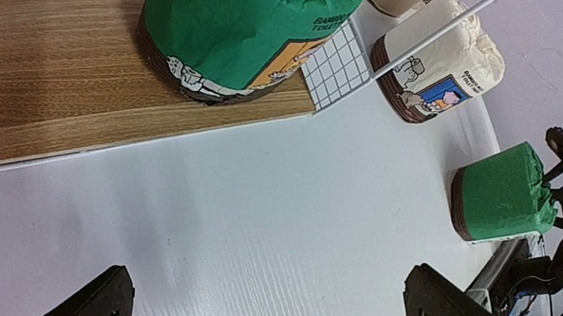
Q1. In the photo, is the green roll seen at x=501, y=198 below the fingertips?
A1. No.

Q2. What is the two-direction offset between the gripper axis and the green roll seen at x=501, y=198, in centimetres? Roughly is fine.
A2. You'd move 27 cm right and 12 cm down.

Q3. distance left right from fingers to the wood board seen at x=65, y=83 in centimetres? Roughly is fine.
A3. Best guess: 13 cm left.

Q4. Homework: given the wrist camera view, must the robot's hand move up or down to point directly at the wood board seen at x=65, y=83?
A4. Looks like up.

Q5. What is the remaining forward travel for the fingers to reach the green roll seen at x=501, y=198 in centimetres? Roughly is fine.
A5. It's 18 cm.

